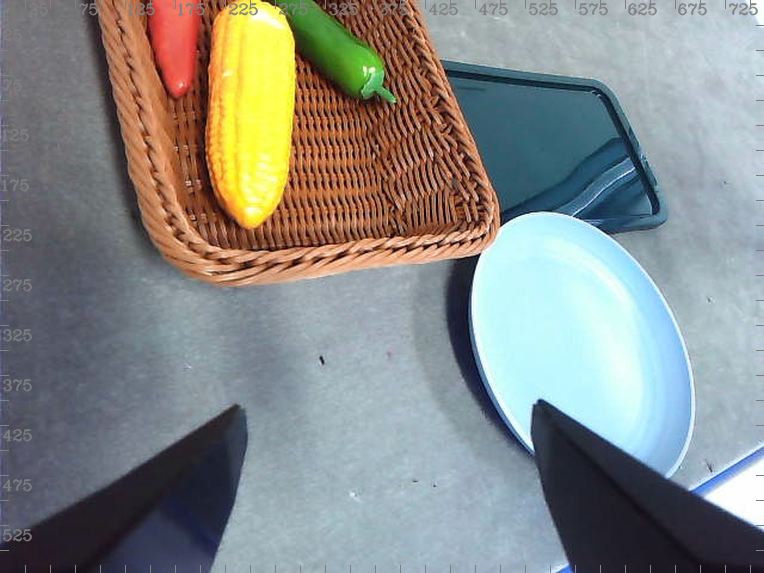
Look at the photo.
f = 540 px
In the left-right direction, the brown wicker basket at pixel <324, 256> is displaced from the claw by 3.3 centimetres left.
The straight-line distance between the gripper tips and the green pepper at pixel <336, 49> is 28.9 centimetres.
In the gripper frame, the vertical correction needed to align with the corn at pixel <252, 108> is 5.9 centimetres up.
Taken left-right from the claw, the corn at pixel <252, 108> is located 7.2 centimetres left.
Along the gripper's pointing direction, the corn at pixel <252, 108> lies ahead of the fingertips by 18.9 centimetres.
